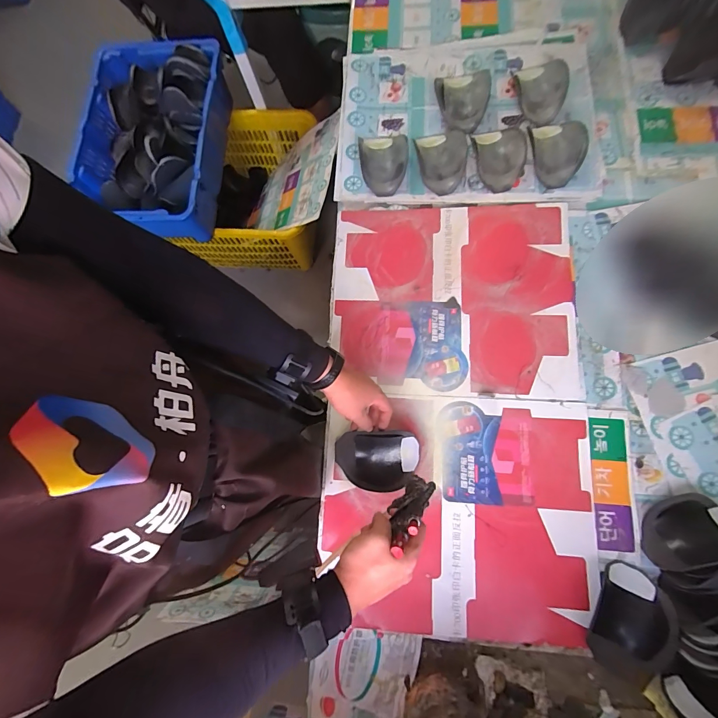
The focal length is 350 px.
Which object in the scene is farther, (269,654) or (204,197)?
(204,197)

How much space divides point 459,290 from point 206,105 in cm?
109.8

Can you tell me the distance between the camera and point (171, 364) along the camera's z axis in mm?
311

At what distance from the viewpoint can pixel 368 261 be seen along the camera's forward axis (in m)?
0.735

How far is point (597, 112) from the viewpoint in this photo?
80.3 centimetres

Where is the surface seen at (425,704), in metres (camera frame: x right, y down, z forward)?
(0.092, 0.481, 0.490)

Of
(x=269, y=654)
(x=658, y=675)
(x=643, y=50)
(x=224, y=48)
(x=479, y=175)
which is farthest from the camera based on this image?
(x=224, y=48)

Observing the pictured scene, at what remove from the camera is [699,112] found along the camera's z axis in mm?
789

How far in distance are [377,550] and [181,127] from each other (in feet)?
4.797

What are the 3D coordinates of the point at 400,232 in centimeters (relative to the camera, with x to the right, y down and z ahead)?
(8.7, -26.6, 74.6)

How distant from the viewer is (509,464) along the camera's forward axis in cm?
63.0

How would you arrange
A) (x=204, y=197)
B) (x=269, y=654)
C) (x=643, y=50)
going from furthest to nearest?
(x=204, y=197) → (x=643, y=50) → (x=269, y=654)

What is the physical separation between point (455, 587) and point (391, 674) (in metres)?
0.168

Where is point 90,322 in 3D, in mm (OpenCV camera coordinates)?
(-191, -26, 252)

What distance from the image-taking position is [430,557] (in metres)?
0.613

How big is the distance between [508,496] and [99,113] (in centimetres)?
178.1

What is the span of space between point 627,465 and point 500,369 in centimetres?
27.0

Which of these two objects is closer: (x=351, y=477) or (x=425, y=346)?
(x=351, y=477)

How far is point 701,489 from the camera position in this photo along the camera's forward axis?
61.2 centimetres

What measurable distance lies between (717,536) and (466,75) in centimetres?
103.0

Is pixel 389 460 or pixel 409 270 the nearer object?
pixel 389 460

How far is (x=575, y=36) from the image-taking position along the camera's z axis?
84.3 cm

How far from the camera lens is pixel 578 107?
0.793m
